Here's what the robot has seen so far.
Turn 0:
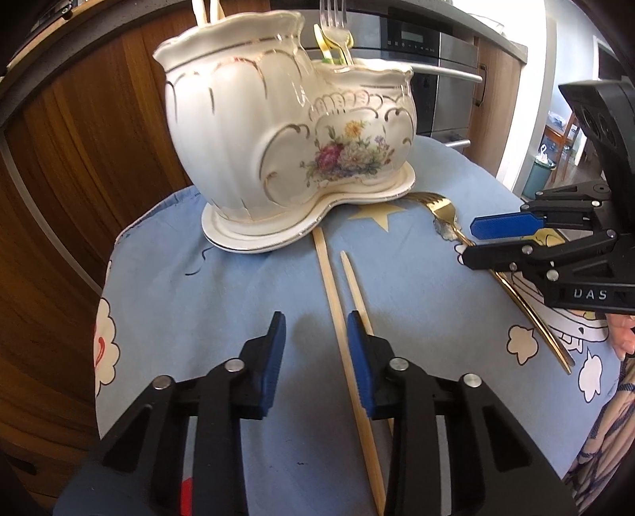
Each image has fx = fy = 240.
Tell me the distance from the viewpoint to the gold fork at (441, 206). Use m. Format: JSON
{"value_m": 0.172}
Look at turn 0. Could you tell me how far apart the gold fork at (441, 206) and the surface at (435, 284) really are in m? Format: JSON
{"value_m": 0.067}
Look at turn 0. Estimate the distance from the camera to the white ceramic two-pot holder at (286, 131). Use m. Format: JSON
{"value_m": 0.105}
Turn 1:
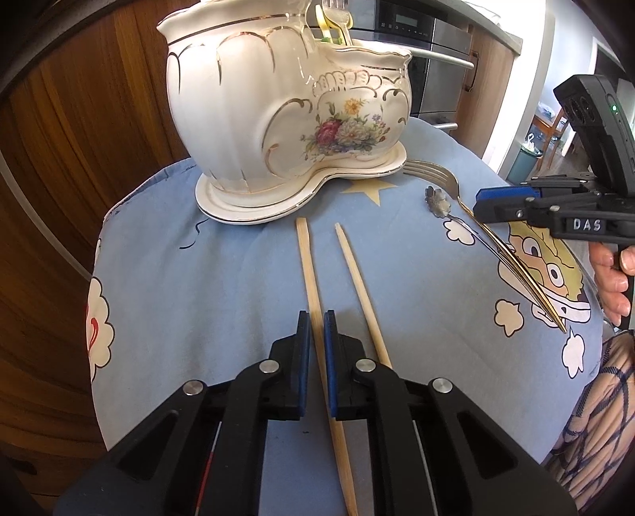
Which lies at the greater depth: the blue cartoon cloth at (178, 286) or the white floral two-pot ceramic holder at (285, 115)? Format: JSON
{"value": "blue cartoon cloth"}
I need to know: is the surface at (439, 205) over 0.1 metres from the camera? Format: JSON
{"value": true}
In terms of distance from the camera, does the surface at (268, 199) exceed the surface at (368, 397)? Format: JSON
{"value": true}
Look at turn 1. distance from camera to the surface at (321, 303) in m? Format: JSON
{"value_m": 0.137}
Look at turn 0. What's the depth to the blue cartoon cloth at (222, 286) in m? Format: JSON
{"value_m": 0.153}
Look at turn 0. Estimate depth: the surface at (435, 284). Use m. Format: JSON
{"value_m": 0.146}
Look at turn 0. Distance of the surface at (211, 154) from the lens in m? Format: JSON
{"value_m": 0.104}
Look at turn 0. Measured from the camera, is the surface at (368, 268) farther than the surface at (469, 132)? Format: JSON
{"value": false}
